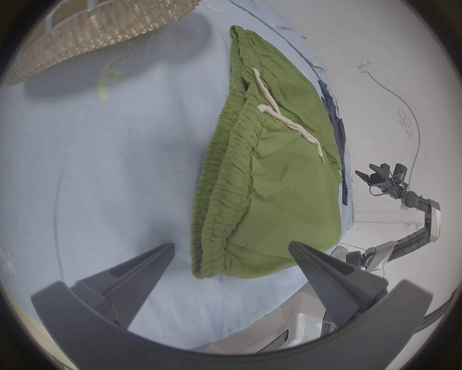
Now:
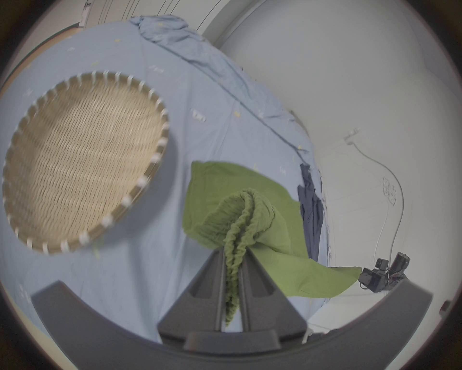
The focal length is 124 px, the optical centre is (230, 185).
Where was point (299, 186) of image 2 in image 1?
[322, 98]
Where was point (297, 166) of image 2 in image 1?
[315, 80]
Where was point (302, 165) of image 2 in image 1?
[319, 81]
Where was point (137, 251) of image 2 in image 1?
[176, 83]
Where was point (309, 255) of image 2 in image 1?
[341, 165]
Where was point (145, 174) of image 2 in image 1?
moved
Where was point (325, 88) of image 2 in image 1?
out of view
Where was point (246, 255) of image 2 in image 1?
on the gripper
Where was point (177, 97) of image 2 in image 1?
out of view
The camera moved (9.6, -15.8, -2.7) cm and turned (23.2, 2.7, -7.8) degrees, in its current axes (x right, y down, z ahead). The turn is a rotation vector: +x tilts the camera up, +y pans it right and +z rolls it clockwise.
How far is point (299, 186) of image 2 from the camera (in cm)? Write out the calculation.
Match in image 1: (322, 98)
Lens distortion: too large to triangulate
Depth by eye ≈ 59.8 cm
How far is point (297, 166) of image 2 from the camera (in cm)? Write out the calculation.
Match in image 1: (315, 80)
Lens distortion: too large to triangulate
Depth by eye ≈ 68.3 cm
